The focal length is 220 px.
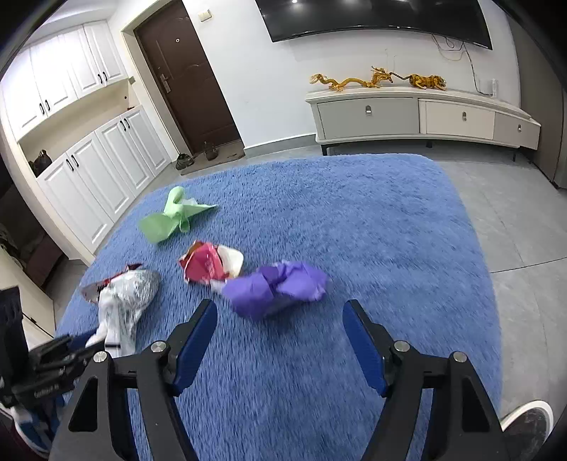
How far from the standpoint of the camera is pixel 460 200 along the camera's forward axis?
16.1 centimetres

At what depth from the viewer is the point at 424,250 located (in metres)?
0.141

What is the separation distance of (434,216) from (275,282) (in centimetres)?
15.2

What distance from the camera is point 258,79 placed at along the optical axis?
3.758 ft

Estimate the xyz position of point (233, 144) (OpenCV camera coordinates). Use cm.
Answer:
(-48.4, -106.2, 205.8)

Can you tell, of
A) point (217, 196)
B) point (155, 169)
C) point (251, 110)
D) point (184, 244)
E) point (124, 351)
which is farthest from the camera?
point (155, 169)

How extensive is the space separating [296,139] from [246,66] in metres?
0.662

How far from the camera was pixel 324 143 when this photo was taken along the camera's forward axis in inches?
45.82

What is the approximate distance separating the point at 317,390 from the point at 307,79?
1.529 meters

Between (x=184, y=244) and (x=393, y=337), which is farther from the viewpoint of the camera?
(x=184, y=244)

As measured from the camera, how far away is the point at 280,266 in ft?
0.469

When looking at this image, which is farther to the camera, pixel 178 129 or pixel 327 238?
pixel 178 129

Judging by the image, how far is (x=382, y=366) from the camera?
6.3 cm

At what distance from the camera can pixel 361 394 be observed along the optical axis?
95 millimetres

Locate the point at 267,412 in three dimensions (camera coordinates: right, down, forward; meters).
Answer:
(-0.008, 0.098, 0.102)

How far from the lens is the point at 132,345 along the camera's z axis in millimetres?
156

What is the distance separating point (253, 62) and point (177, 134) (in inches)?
57.72
